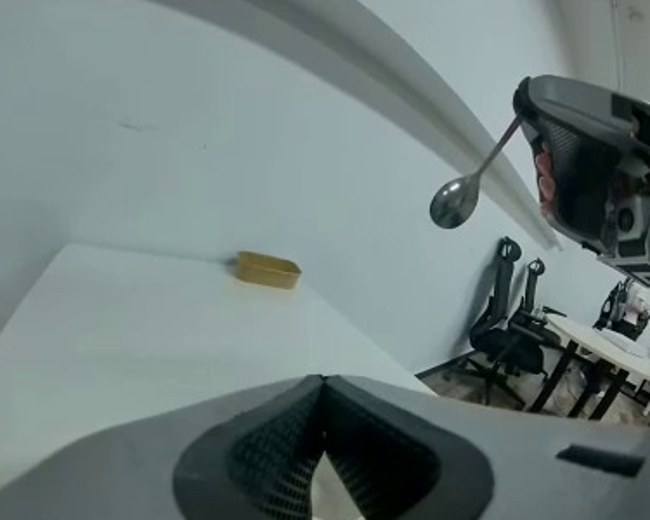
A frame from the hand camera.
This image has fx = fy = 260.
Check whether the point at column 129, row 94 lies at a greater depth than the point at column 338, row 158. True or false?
false
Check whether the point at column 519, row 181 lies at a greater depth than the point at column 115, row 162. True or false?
true
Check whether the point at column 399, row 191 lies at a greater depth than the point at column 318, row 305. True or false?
true
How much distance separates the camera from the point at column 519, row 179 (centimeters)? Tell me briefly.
Roughly 130.7 cm.
